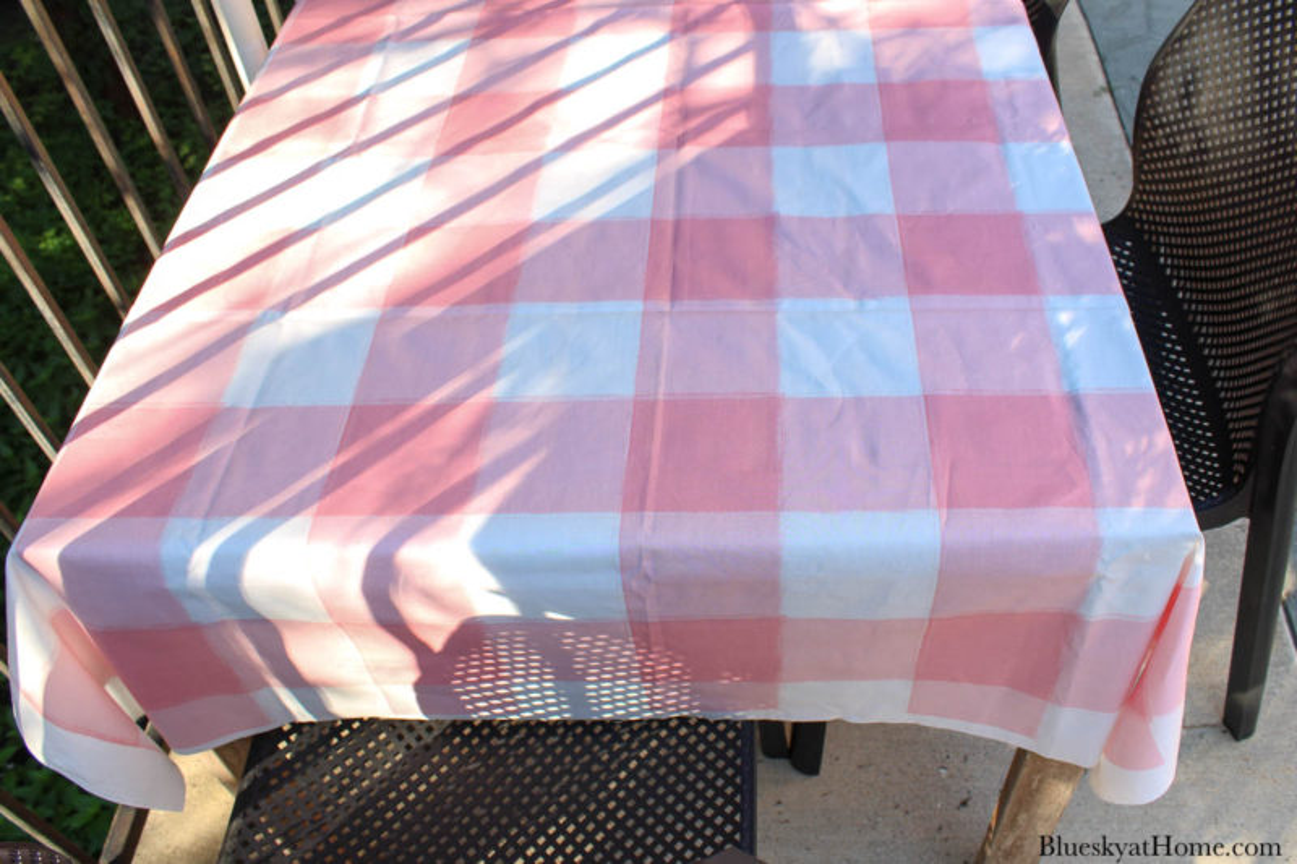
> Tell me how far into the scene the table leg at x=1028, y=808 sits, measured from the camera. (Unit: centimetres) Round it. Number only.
154
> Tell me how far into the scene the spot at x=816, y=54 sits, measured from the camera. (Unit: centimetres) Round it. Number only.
163
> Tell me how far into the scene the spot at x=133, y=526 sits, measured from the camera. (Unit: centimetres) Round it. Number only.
127
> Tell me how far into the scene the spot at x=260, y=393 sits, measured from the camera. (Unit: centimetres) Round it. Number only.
135
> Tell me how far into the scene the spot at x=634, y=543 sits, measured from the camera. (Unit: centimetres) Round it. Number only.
125
